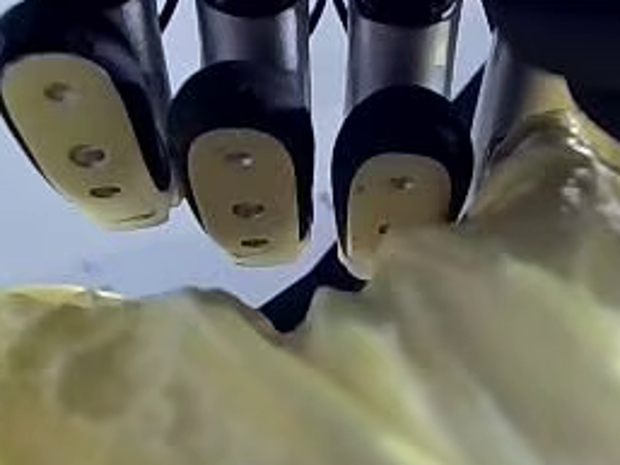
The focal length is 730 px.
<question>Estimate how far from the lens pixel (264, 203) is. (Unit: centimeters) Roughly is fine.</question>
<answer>13 centimeters</answer>
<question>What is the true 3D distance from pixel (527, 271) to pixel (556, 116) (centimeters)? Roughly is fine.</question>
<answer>3 centimeters</answer>
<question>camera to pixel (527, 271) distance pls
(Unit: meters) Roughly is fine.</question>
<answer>0.07 meters</answer>
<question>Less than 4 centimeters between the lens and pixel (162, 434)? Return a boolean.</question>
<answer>false</answer>
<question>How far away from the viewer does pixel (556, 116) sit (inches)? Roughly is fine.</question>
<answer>4 inches</answer>
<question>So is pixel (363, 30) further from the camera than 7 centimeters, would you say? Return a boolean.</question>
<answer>true</answer>
